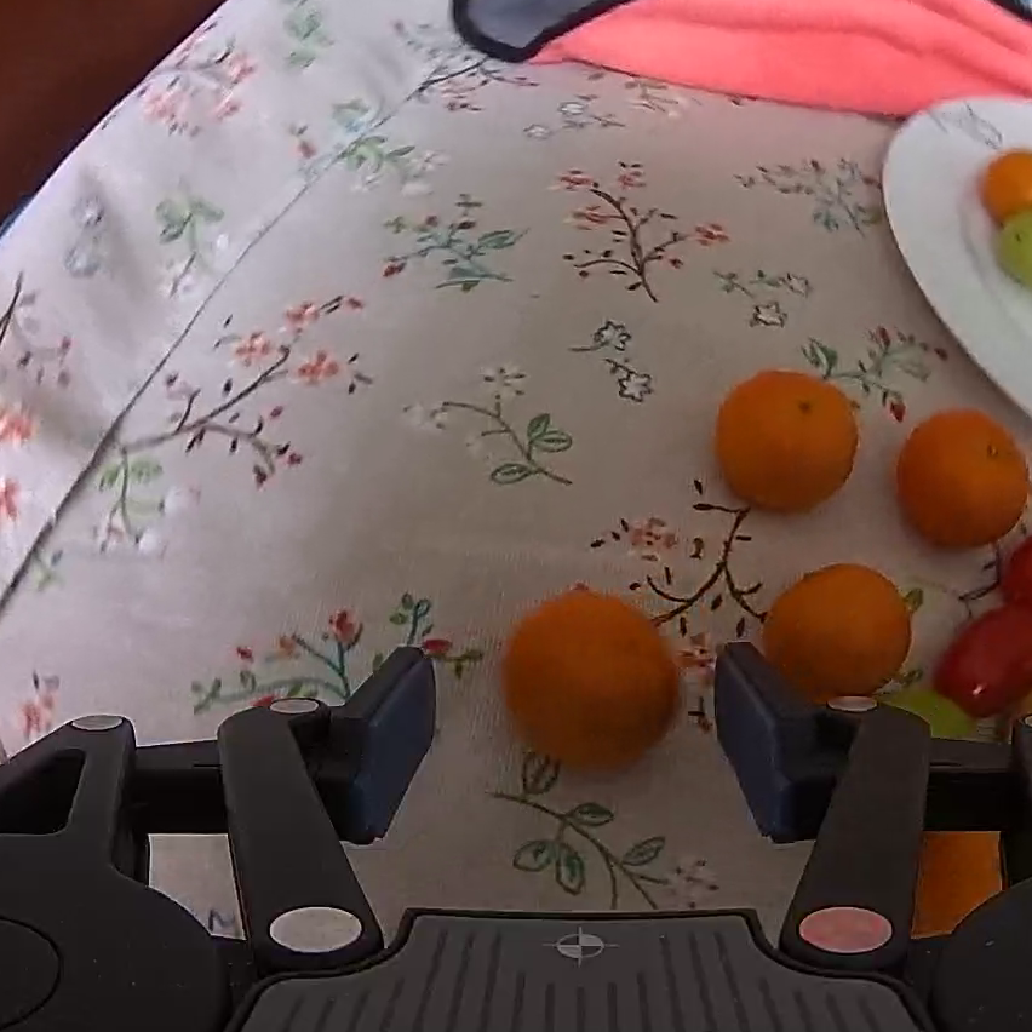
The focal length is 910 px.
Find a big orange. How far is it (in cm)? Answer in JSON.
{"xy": [591, 680], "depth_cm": 14.0}
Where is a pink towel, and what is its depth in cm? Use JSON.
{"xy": [867, 29], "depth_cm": 31.3}
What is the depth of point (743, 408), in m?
0.201
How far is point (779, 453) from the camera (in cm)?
19.6
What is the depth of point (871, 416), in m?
0.226
